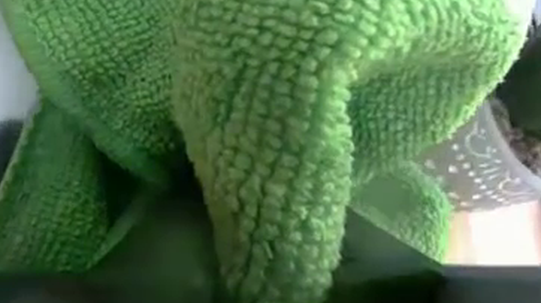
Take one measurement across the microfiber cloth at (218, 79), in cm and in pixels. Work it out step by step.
Physical size ≈ 8.0 cm
Edges: (28, 67), (483, 97)
Size in the image = √((483 - 28)² + (97 - 67)²) = 456 px
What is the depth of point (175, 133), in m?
0.084
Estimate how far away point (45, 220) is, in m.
0.086
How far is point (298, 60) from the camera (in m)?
0.064
